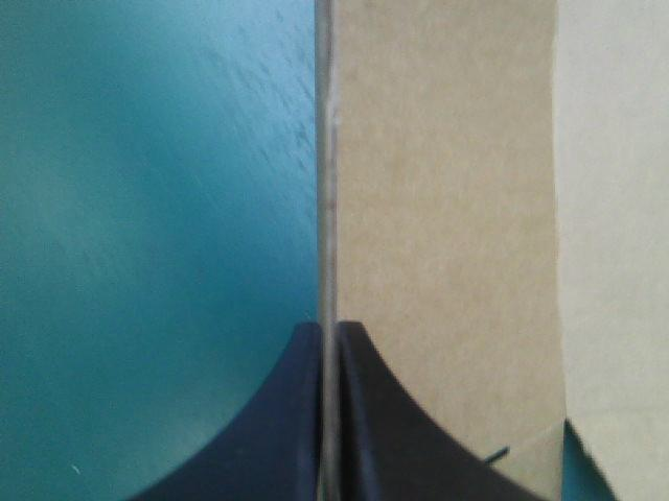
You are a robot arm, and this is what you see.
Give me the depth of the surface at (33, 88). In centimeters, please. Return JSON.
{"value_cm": 37.3}
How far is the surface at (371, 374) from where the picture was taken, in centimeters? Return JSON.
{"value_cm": 9.1}
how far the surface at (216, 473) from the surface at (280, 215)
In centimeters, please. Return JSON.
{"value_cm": 28.7}
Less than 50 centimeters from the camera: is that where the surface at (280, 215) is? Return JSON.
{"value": true}
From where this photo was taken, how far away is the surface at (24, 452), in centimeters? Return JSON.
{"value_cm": 34.6}
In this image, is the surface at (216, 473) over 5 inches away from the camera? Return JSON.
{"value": false}
